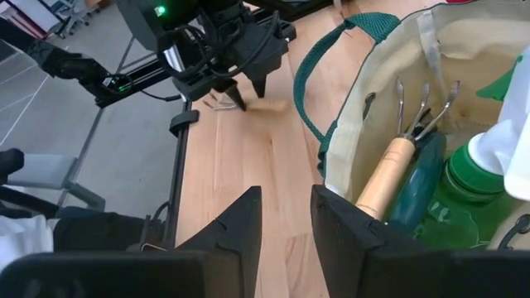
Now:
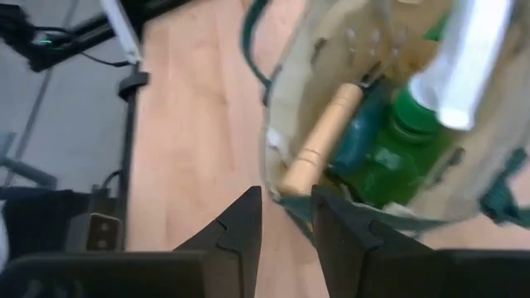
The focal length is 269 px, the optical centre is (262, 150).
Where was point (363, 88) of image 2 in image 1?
[415, 141]
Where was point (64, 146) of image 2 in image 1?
[111, 169]
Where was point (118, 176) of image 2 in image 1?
[167, 208]
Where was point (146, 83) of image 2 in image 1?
[196, 120]
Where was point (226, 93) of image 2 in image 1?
[271, 133]
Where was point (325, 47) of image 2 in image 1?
[376, 100]
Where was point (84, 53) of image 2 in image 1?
[143, 90]
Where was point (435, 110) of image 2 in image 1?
[496, 174]
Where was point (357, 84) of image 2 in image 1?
[409, 138]
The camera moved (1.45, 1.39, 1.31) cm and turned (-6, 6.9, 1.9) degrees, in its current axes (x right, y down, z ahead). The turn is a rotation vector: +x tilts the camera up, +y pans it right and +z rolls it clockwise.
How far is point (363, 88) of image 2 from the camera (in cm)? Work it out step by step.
Same point in image 1: (415, 141)
Lens distortion: small
Without the rotation = (415, 141) rotated by (6, -6.9, -1.9) degrees = (375, 110)
Shift in y = 110 - 88 = 22 px
Pixels from centre = 110 - 150 = -40 px
Depth = (focal length · move down - pixels from centre · move ahead) / shift = (269 · 1.39 - (-40) · 1.31) / 22 = (373.91 - (-52.4)) / 22 = 426.31 / 22 = 19.4 cm
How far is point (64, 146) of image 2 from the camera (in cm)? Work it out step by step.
Same point in image 1: (111, 169)
Lens distortion: small
Without the rotation = (111, 169) rotated by (6, -6.9, -1.9) degrees = (66, 147)
Shift in x = 66 - 64 = 2 px, too small to triangulate
Depth ≈ 176.2 cm
